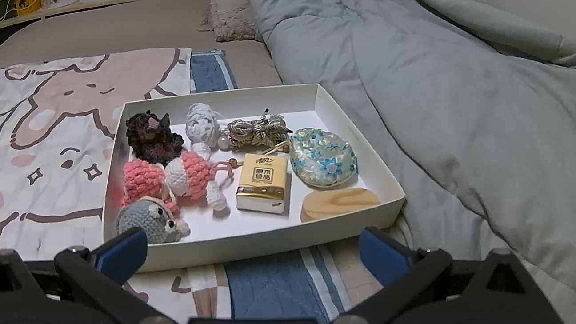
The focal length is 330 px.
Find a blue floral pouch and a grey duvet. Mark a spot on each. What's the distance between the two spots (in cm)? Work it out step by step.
Blue floral pouch: pixel (324, 161), depth ~ 40.3 cm
Grey duvet: pixel (482, 109), depth ~ 31.6 cm
Difference in the image plane ~ 18.8 cm
Depth difference = 40.3 - 31.6 = 8.7 cm
Straight-line distance = sqrt(difference in the image plane**2 + depth difference**2) = sqrt(18.8**2 + 8.7**2) = 20.7 cm
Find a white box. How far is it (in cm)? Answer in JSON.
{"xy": [245, 243], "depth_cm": 30.4}
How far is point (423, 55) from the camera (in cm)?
42.2
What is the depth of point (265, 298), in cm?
28.8
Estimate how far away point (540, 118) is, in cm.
29.6
